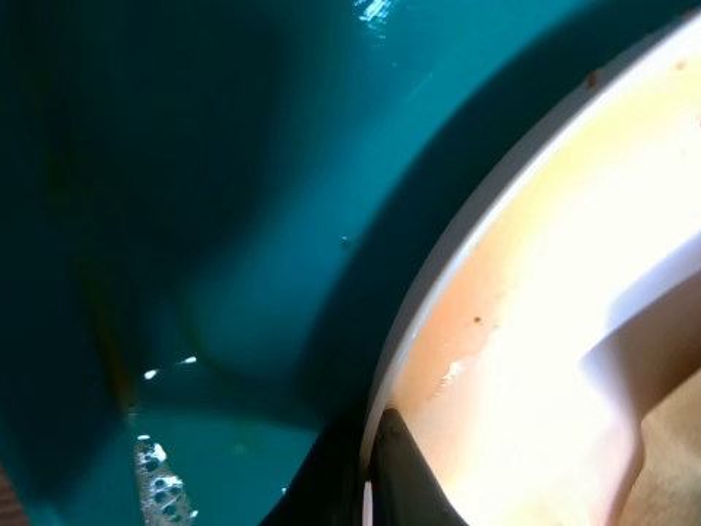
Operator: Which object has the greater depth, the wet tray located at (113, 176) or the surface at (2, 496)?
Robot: surface at (2, 496)
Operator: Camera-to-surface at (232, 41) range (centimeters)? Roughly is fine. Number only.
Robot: 6
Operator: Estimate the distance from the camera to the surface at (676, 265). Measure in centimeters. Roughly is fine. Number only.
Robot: 10
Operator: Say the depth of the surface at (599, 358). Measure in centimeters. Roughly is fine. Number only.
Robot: 11
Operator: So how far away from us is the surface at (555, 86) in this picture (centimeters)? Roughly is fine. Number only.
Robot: 8
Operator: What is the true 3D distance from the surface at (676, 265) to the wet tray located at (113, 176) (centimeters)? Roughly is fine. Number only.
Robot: 11
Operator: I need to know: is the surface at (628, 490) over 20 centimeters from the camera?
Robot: No.
